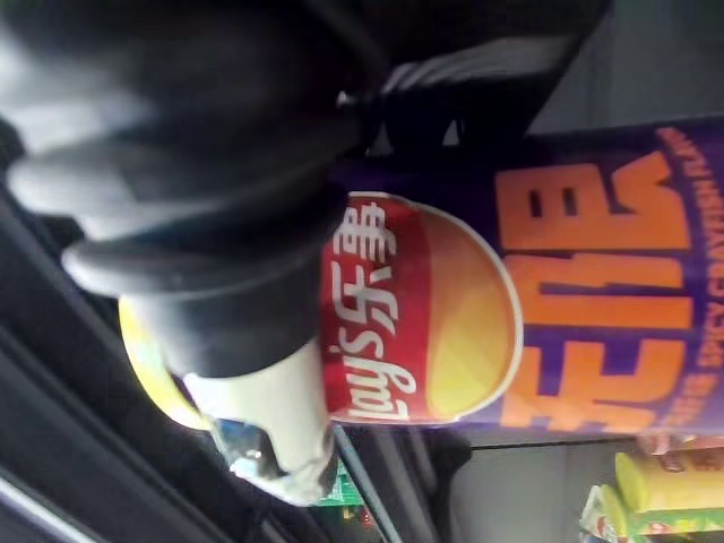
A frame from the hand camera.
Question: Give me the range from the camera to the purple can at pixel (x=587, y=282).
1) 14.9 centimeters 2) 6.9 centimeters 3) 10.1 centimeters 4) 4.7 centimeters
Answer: 2

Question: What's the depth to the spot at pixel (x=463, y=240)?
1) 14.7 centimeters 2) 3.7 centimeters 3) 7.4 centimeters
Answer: 3

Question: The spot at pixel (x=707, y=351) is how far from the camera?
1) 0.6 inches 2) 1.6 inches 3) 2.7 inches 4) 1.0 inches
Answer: 3

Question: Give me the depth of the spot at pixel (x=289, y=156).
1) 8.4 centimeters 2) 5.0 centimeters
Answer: 2

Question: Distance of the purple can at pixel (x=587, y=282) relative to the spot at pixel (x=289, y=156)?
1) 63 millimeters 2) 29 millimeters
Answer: 1

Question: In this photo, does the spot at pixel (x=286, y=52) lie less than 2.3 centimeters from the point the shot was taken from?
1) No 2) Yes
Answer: 1

